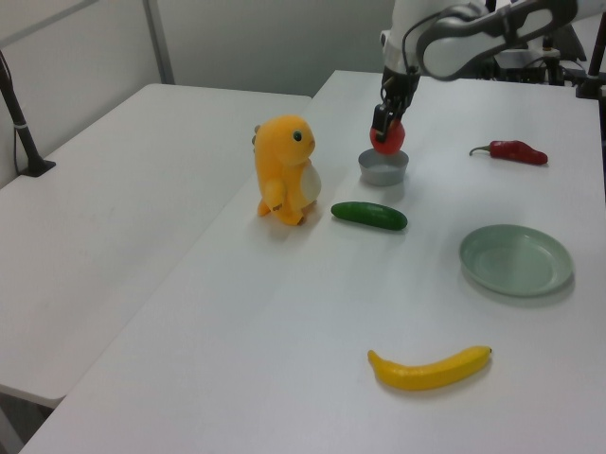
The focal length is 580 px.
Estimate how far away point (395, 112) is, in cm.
121.0
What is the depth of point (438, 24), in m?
0.988
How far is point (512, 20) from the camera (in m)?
0.911
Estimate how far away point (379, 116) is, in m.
1.194
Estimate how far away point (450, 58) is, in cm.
97.2
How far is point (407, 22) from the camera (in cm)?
105.4
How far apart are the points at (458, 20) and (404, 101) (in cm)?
26.4
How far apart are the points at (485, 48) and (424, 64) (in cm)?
10.4
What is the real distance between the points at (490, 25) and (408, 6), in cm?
17.1
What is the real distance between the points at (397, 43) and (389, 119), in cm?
17.3
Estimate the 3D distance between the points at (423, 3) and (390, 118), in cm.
25.9
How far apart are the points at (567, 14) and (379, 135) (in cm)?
45.7
